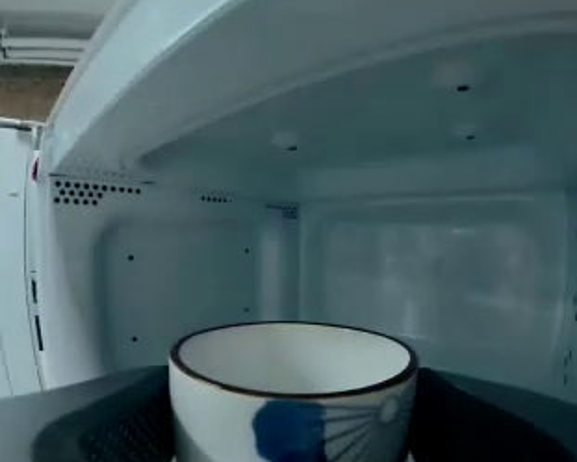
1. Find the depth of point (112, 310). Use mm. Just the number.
179
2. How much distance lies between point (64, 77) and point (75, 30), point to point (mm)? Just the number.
452
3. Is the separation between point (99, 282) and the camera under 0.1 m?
no
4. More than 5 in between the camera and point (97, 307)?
yes
